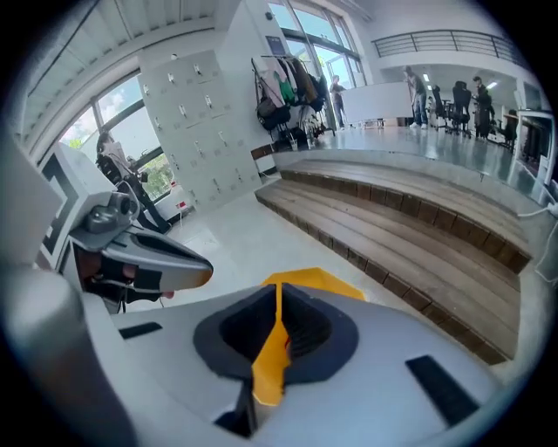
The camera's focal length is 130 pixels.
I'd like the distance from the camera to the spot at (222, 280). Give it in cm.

Approximately 65.7 centimeters

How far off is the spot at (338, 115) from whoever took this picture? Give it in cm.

Approximately 311.4 centimeters

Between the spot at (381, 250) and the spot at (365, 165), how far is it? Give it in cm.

Approximately 68.8 centimeters

